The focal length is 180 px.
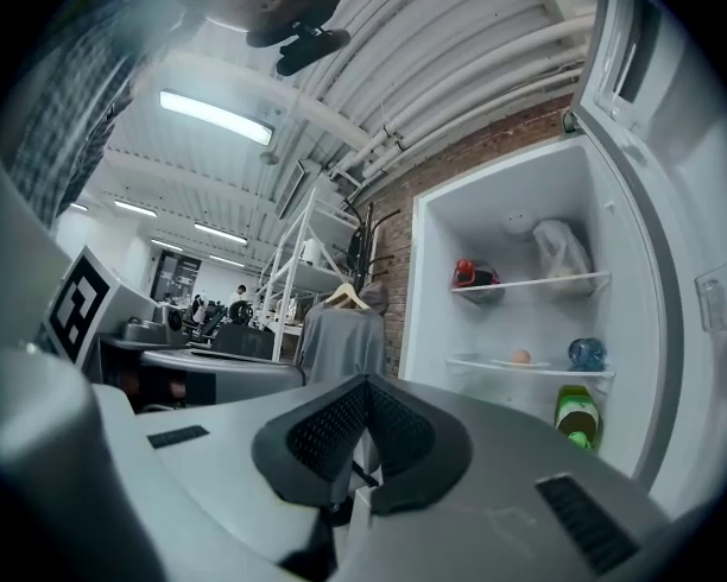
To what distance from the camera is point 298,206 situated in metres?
2.363

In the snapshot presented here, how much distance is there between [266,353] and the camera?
0.969m

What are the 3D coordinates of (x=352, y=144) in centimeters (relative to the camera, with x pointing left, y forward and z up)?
(11.3, 142.2, 138.8)

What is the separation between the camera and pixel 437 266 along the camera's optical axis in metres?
0.467

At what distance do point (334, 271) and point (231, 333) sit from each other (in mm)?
837

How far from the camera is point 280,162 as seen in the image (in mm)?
1886

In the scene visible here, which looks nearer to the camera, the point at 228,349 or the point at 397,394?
the point at 397,394

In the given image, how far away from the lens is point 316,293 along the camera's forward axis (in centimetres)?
213.7

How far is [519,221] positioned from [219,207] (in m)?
4.351

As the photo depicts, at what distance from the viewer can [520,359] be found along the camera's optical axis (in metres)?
0.330

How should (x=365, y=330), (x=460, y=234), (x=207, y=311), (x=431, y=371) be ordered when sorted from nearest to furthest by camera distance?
(x=431, y=371), (x=460, y=234), (x=365, y=330), (x=207, y=311)

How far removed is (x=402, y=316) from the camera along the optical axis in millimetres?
1178

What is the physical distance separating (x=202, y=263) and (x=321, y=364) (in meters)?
4.907

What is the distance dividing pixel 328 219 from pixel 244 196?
230.4cm

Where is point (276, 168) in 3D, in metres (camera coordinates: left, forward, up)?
(1.161, 1.976, 1.625)

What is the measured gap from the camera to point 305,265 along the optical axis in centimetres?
116.3

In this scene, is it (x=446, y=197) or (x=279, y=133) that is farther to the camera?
(x=279, y=133)

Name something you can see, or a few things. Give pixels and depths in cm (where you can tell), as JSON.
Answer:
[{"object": "green bottle", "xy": [575, 416]}, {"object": "plate", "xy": [523, 362], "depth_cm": 32.4}, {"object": "blue bottle", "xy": [586, 353]}]
